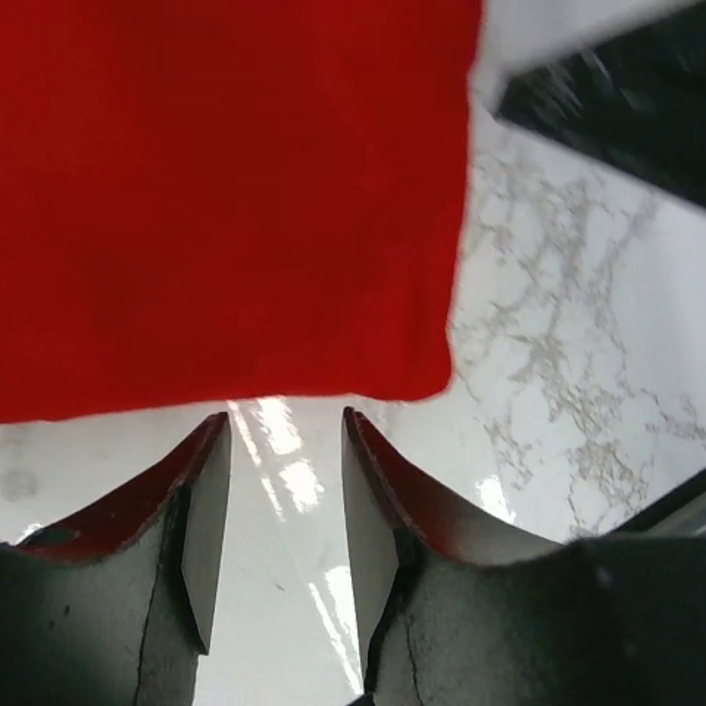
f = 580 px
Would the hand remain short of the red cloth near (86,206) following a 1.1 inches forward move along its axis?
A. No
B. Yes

B.

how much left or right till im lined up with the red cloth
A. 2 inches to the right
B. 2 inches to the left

B.

